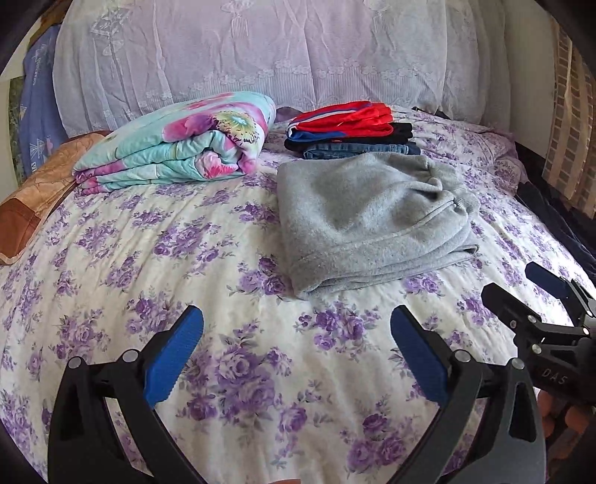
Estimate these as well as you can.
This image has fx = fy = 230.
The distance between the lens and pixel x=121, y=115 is 55.4cm.
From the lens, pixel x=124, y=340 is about 13.5cm away.
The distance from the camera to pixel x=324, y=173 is 29.8cm.
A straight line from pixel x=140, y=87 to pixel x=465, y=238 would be 94.1cm long.
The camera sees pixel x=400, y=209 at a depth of 21.5cm.
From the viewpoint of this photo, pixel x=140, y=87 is 50.4cm away.
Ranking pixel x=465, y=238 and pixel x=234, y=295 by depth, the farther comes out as pixel x=465, y=238.
